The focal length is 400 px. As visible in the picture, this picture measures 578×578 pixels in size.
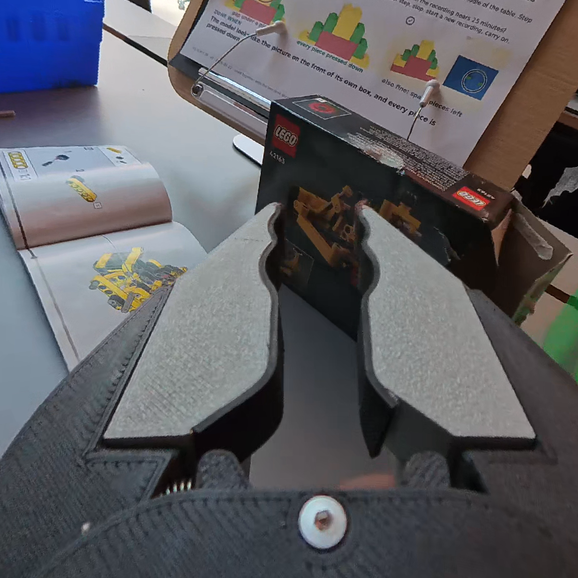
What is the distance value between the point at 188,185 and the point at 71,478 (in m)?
0.331

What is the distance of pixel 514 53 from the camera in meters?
0.253

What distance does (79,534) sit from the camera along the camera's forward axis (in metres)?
0.058

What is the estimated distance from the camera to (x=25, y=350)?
220mm

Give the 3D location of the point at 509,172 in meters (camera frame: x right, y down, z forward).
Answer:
(0.157, -0.083, 0.263)

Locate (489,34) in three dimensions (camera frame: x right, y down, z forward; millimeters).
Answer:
(145, -184, 258)

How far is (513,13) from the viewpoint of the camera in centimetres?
25.0

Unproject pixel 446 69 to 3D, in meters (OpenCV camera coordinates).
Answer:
(0.118, -0.165, 0.273)

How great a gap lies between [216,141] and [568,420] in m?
0.442

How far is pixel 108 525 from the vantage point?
0.055m

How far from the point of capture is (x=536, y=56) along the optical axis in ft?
0.814

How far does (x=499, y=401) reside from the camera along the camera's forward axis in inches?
2.71

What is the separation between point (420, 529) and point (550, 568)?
0.015 m

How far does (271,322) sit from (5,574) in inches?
2.02

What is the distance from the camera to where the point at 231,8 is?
13.63 inches

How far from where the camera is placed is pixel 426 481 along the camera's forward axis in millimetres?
59
